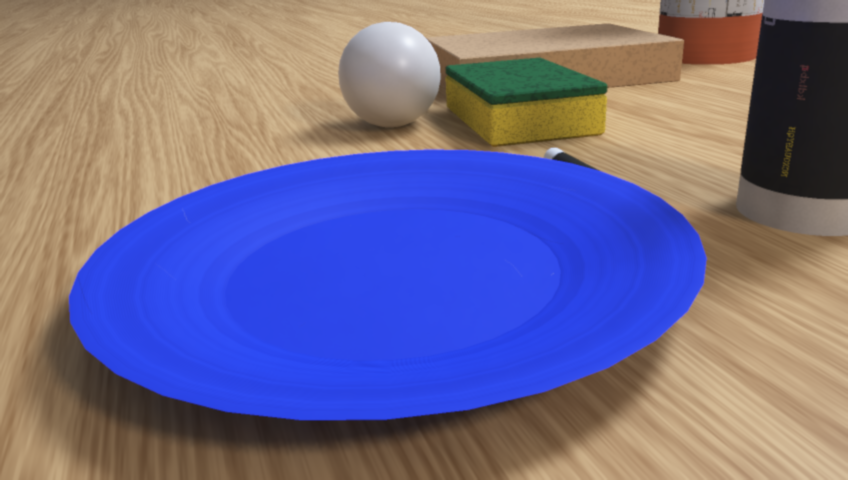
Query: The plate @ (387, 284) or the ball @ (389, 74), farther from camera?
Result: The ball is the farther one.
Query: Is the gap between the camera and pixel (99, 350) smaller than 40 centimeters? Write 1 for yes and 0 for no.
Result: 1
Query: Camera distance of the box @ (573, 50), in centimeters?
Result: I'd say 52 centimeters.
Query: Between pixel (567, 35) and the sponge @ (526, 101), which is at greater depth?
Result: Pixel (567, 35) is deeper.
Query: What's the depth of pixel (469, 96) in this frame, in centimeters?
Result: Close to 43 centimeters.
